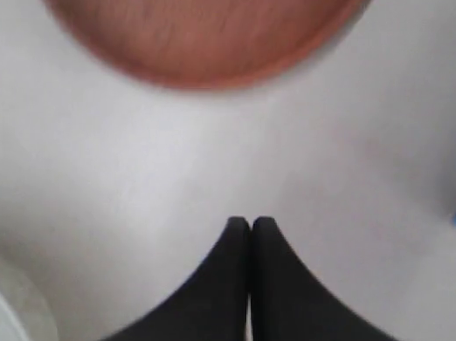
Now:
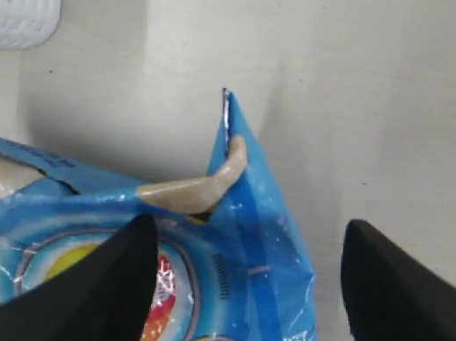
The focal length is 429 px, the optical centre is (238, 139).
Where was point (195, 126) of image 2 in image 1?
out of view
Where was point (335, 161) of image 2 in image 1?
out of view
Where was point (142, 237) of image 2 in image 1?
on the gripper
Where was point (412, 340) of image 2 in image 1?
on the gripper
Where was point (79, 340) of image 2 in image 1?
on the gripper
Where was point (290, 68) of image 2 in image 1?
out of view
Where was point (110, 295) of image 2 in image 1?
on the gripper
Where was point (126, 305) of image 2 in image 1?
on the gripper
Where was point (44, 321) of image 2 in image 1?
on the gripper
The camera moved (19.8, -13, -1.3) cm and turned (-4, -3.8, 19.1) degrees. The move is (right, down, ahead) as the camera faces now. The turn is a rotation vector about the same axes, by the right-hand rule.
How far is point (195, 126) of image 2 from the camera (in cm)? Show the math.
In image 1: out of view, so can't triangulate
Depth by eye ≈ 17.5 cm
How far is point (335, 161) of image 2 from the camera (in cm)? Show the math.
In image 1: out of view, so can't triangulate
Depth by eye ≈ 17.3 cm
